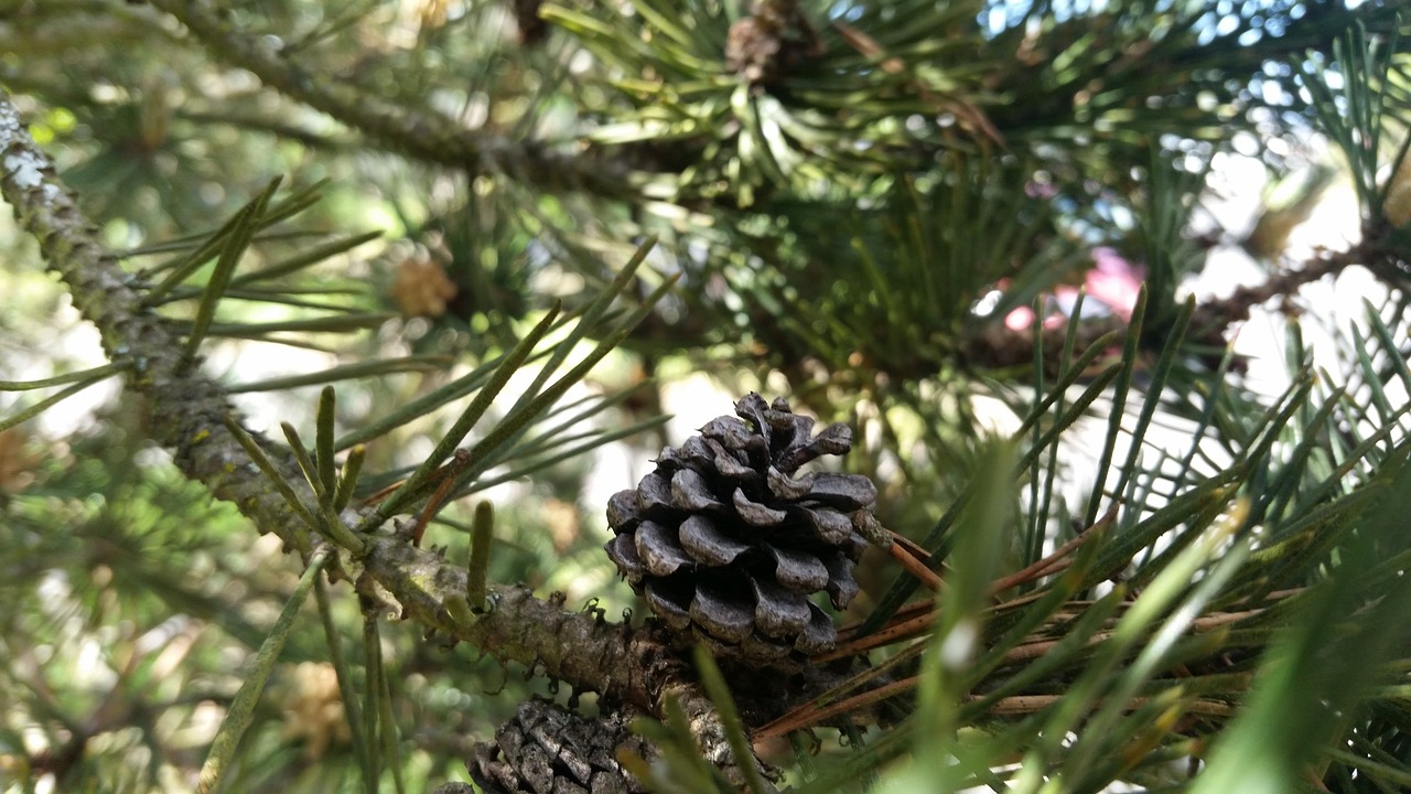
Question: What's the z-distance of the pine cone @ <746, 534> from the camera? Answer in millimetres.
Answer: 188

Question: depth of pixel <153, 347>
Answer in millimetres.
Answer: 210

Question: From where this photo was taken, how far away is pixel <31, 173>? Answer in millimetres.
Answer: 213

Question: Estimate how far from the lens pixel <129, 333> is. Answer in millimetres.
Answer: 209

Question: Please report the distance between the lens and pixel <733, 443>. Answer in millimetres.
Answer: 190

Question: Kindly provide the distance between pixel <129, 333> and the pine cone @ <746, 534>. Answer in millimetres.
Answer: 115

